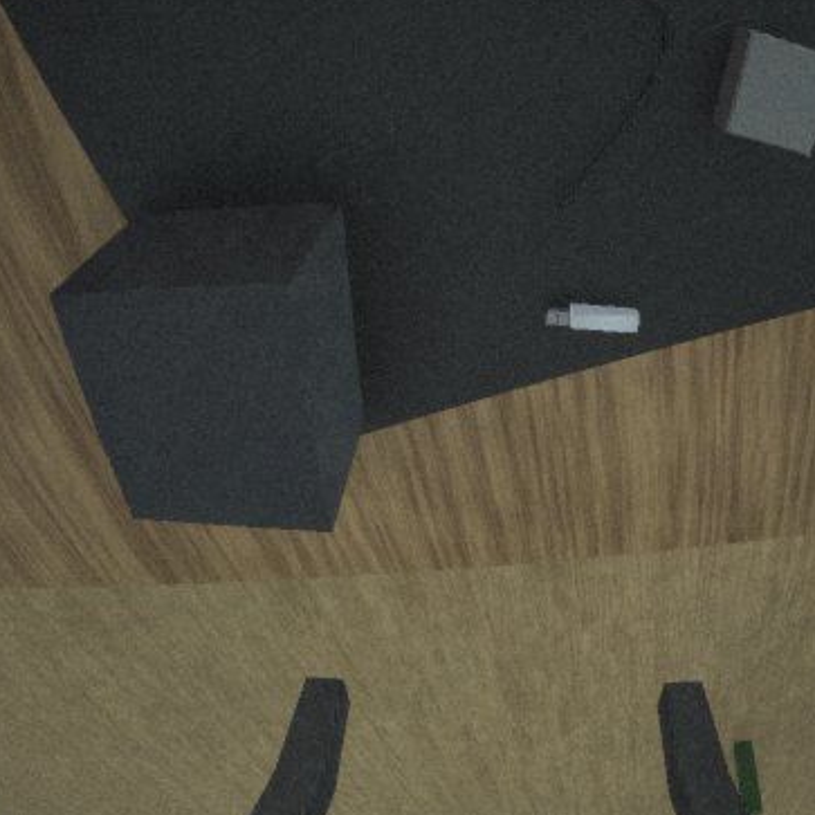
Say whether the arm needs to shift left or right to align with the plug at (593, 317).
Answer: right
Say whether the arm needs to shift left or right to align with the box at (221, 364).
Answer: left
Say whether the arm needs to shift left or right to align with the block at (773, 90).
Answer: right
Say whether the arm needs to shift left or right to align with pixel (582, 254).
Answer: right
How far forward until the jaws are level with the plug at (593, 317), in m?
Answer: roughly 0.248 meters
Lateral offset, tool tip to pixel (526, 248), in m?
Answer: right 0.010 meters
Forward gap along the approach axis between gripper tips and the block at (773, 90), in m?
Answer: roughly 0.229 meters
